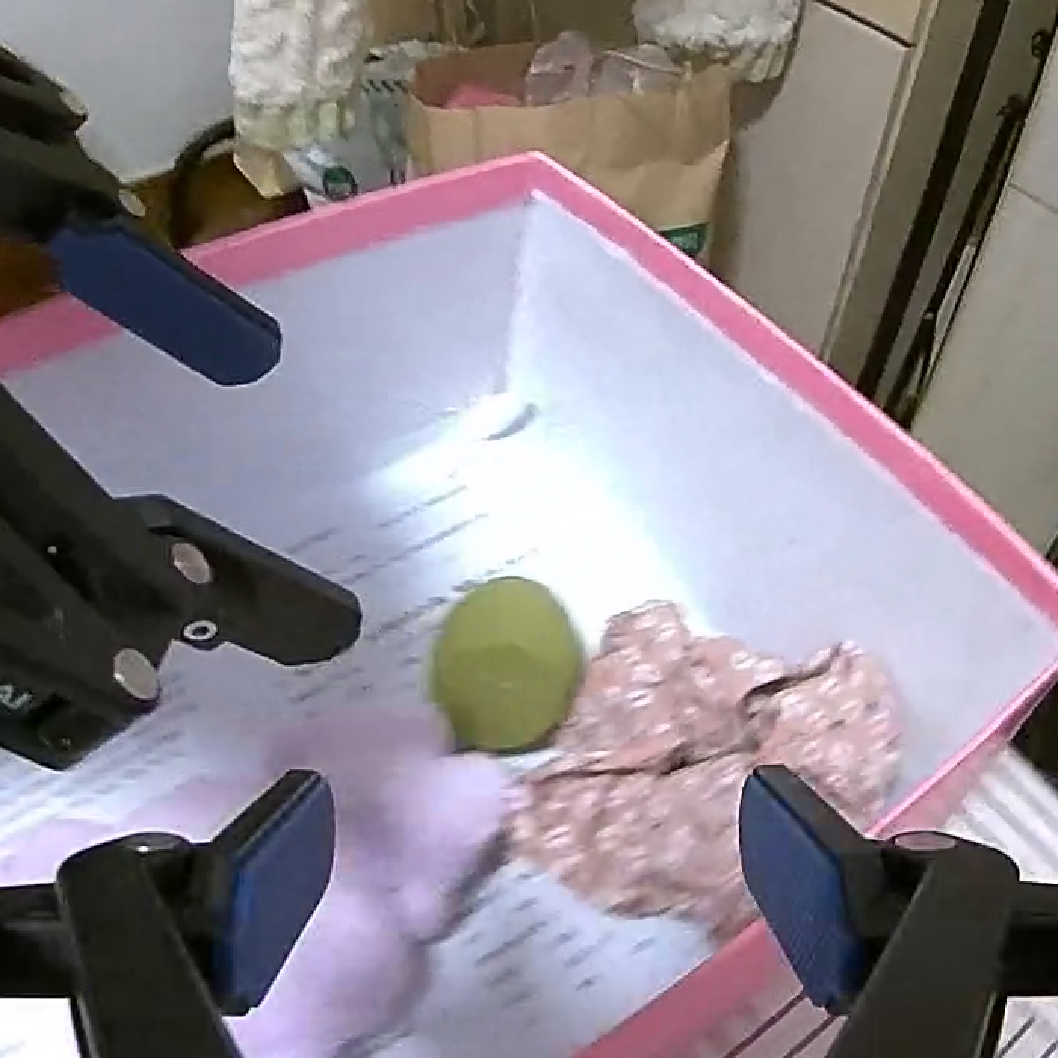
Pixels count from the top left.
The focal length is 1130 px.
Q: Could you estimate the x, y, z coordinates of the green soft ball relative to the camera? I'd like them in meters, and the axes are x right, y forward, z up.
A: (-0.006, 0.293, -0.031)
